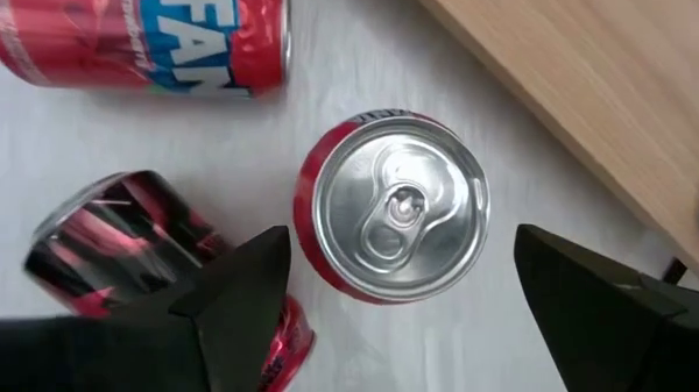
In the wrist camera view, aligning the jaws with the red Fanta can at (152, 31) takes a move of 4.1 inches to the left and 2.3 inches up.
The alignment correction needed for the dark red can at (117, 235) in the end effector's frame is 4.7 inches to the left and 0.8 inches down.
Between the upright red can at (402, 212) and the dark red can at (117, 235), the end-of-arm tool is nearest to the upright red can.
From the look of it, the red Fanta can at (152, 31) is 6.3 inches from the camera.
